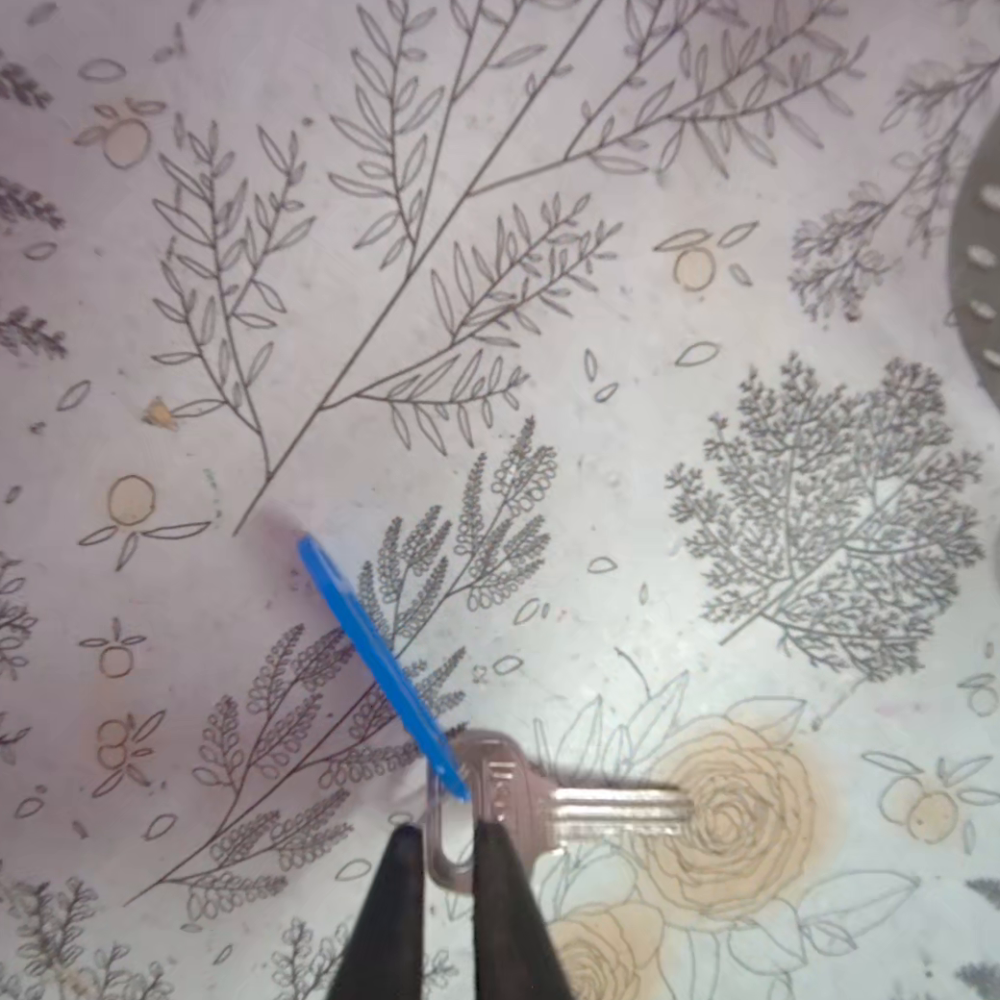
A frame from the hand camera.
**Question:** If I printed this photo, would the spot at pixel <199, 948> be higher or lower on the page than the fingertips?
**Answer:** lower

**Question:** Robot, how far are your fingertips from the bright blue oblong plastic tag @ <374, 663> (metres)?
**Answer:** 0.033m

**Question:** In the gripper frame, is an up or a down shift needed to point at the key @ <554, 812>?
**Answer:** down

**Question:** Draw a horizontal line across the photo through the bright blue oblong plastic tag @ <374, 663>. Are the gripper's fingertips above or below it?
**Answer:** below

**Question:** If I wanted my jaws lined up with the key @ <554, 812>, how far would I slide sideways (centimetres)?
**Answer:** 2.1cm to the right

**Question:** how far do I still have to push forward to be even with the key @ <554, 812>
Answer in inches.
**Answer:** 1.0in

